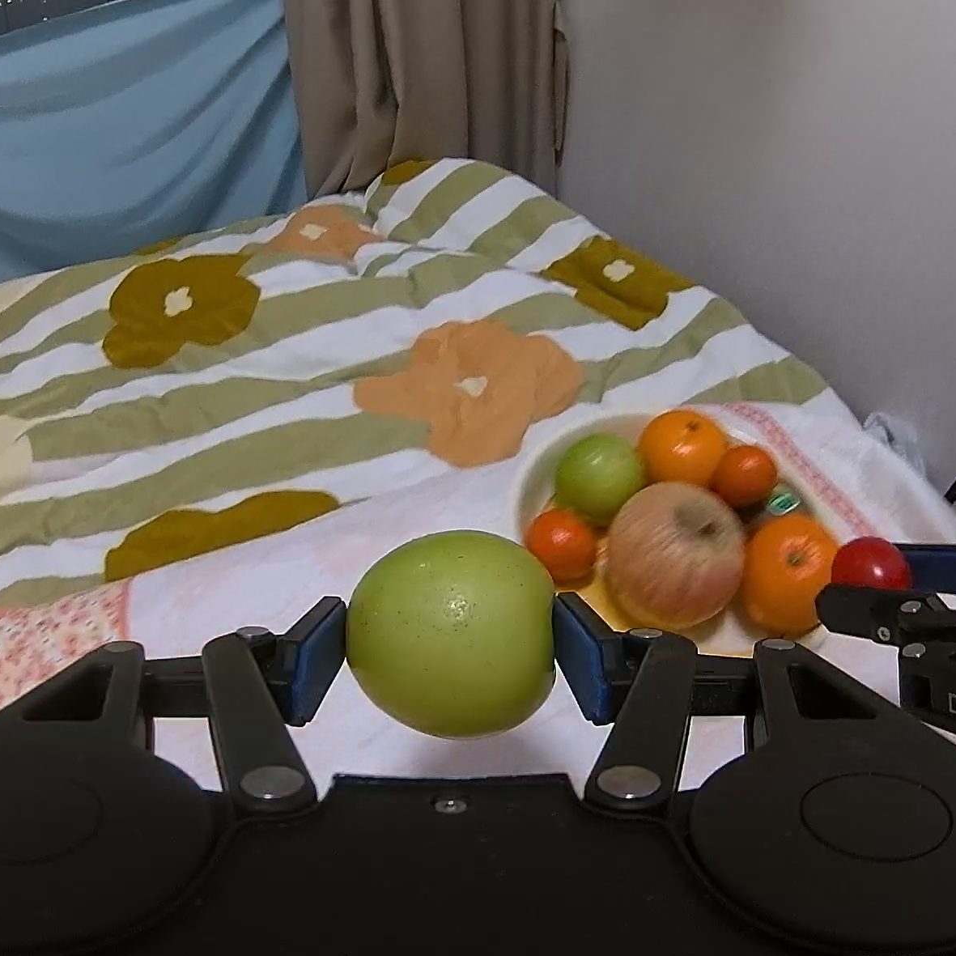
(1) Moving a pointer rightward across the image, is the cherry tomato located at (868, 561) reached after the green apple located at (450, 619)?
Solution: Yes
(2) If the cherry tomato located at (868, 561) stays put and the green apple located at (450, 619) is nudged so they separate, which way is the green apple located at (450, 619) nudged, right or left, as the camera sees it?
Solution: Left
